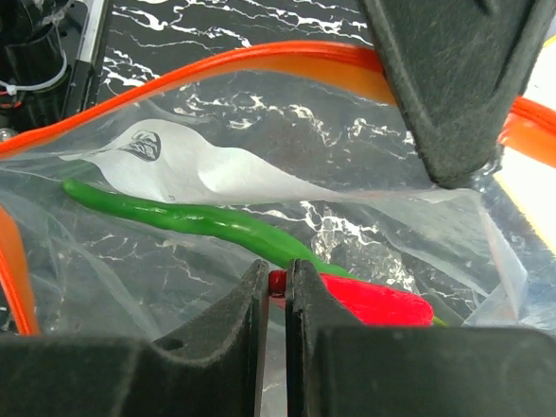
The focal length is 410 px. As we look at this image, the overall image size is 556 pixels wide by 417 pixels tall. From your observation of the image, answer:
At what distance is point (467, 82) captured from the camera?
8.5 cm

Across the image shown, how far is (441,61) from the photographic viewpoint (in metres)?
0.086

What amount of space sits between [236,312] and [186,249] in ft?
0.863

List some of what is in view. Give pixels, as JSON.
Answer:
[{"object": "red chili", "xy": [374, 305]}, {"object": "green pepper", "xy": [203, 220]}]

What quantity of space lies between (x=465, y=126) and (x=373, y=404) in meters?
0.071

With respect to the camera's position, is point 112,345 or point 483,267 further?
point 483,267

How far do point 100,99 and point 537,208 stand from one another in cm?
47.2

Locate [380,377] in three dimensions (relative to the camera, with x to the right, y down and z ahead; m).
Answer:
(0.008, 0.013, 0.031)

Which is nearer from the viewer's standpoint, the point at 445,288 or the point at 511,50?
the point at 511,50

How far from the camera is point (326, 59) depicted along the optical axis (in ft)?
0.334

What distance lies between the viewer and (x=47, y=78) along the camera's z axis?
0.361m

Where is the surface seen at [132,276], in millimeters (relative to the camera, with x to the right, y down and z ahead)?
(-114, 54, 328)

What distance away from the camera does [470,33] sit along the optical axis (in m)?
0.083

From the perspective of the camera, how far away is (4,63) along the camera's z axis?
32.9 centimetres

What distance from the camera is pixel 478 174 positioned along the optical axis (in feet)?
0.292

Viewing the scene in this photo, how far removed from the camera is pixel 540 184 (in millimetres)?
447

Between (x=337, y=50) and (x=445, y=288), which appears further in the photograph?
(x=445, y=288)

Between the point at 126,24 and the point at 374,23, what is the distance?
424mm
